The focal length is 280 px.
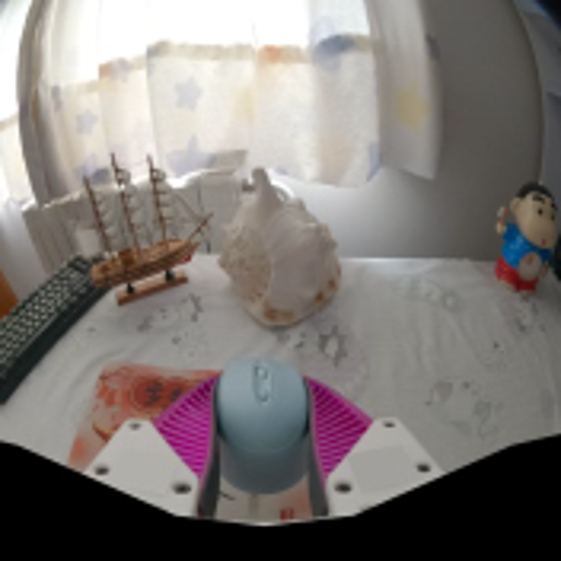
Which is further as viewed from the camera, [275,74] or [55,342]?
[275,74]

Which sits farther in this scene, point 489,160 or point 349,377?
point 489,160

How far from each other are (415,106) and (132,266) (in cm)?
64.4

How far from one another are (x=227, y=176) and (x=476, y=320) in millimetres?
589

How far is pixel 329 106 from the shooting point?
0.454m

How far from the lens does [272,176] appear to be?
61.6cm

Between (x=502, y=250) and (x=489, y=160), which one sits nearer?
(x=502, y=250)

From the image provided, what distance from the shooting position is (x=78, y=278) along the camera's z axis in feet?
1.320

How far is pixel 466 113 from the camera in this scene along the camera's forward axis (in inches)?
18.76

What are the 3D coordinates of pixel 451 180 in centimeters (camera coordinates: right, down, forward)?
(45.1, -25.7, 59.4)

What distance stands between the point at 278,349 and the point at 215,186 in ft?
1.385

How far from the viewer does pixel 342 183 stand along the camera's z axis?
0.531 metres

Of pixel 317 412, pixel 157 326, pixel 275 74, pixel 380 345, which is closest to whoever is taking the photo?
pixel 317 412

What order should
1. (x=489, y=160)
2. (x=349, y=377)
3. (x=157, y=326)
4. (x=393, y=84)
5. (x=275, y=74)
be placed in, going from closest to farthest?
(x=349, y=377)
(x=157, y=326)
(x=275, y=74)
(x=393, y=84)
(x=489, y=160)

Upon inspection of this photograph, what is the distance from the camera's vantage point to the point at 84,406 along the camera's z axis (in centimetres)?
24.7

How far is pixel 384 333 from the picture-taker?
1.187 ft

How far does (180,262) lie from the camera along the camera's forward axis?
1.437 feet

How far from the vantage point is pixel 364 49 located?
37.1cm

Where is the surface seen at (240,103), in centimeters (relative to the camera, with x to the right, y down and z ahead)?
(-8.9, -41.7, 55.9)

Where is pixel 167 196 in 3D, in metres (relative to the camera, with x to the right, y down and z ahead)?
(-0.165, -0.124, 0.373)

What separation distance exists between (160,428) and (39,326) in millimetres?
383

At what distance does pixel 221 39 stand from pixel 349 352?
691 millimetres

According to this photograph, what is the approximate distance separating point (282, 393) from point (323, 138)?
523mm
